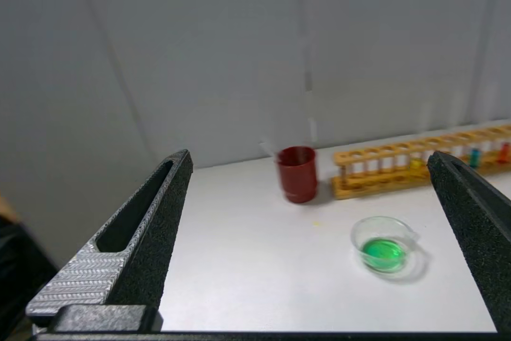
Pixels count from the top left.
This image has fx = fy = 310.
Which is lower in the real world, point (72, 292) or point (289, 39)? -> point (289, 39)
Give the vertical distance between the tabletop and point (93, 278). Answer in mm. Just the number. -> 322
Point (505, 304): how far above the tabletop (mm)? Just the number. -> 293
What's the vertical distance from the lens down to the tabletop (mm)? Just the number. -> 373
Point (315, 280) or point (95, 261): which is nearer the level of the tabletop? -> point (315, 280)
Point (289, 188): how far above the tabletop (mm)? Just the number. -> 27
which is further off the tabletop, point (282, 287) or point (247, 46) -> point (247, 46)
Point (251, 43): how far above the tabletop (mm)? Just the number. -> 261
